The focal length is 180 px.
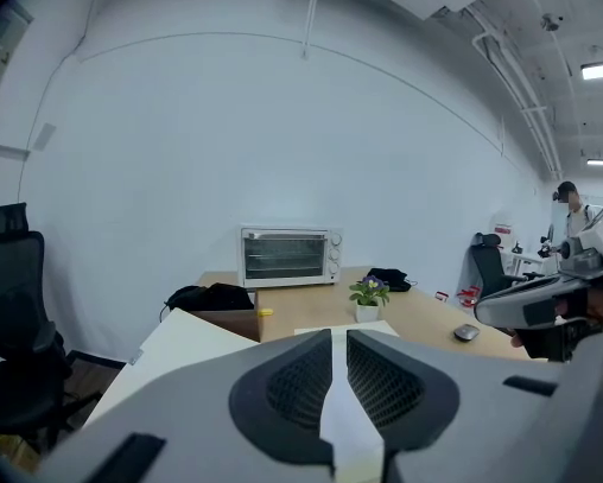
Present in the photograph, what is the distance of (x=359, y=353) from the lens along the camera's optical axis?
0.278ft

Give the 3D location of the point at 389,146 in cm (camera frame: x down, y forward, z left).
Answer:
(-61.8, 97.3, -54.5)

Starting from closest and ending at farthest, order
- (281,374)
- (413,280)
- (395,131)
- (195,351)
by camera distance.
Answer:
(281,374) < (195,351) < (395,131) < (413,280)

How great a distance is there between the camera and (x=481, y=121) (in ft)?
3.65

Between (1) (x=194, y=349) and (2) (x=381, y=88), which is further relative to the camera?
(2) (x=381, y=88)

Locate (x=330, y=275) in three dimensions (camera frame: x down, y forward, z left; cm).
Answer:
(15.0, 75.8, -12.4)

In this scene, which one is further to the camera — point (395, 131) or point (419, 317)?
point (395, 131)

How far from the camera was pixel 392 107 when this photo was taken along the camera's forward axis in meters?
0.93

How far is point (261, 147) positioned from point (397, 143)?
84.6cm

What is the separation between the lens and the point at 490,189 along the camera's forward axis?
129.5cm

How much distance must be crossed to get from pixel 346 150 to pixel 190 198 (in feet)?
2.81

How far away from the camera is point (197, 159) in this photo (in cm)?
80.1

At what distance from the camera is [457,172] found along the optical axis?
113.8 centimetres

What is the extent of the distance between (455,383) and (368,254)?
1111mm

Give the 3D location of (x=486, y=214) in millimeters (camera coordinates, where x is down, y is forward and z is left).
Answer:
(-318, 1333, -2010)

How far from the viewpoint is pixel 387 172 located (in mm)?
1003

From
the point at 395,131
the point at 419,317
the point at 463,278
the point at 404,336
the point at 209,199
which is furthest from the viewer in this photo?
the point at 463,278

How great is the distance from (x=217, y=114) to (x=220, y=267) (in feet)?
2.54

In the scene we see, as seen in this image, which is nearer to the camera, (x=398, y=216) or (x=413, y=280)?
(x=398, y=216)

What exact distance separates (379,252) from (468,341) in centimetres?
79.9

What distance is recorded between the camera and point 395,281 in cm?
74.9

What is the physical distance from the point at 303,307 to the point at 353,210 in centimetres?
64.9

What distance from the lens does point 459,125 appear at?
1.06m
